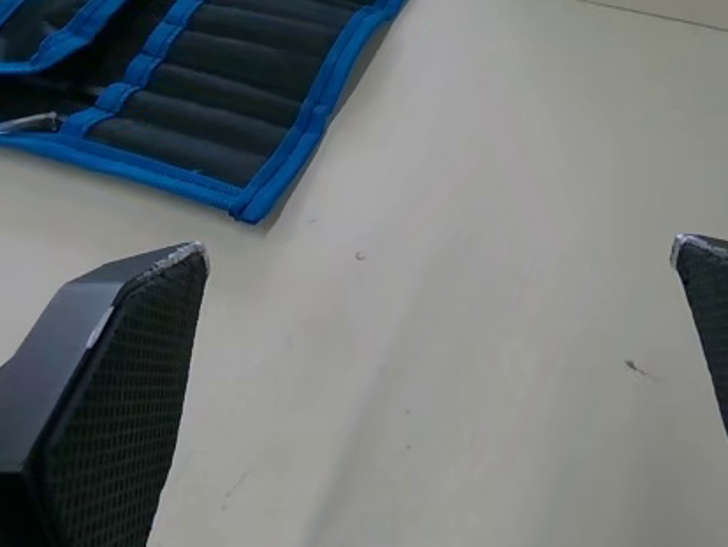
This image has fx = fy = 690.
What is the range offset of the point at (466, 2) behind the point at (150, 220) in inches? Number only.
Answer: 3.0
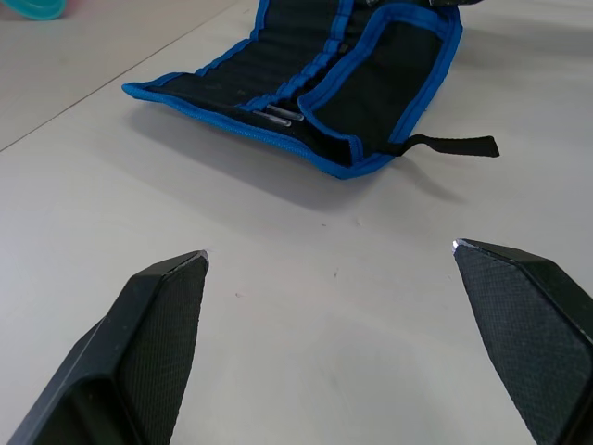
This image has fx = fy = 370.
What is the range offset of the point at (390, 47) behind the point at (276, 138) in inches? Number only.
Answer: 3.0
